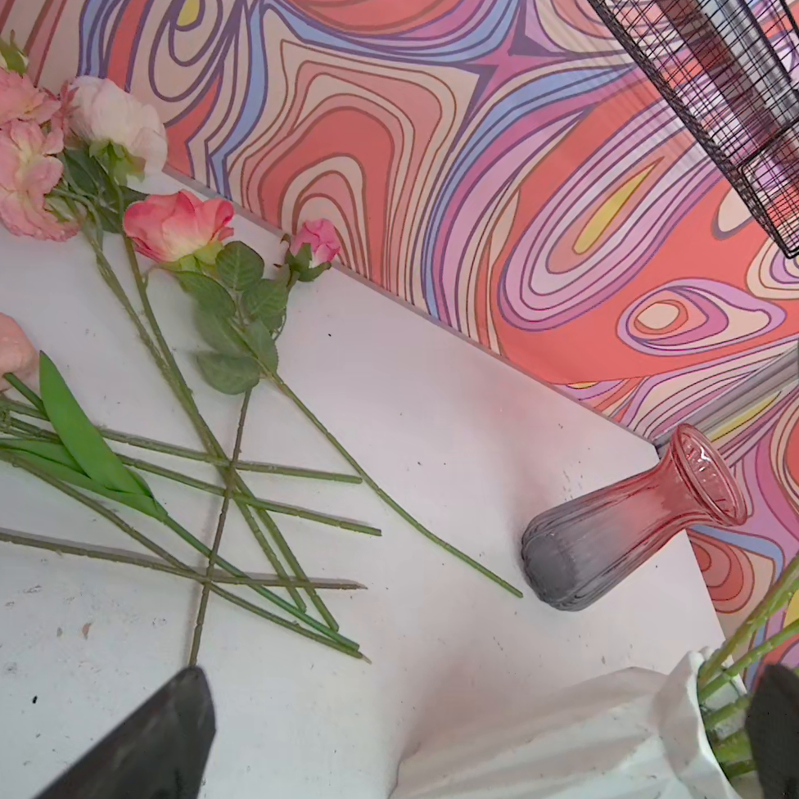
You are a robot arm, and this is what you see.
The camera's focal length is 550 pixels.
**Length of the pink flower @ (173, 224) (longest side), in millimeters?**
80 millimeters

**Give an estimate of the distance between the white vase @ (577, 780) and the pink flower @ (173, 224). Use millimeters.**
465 millimeters

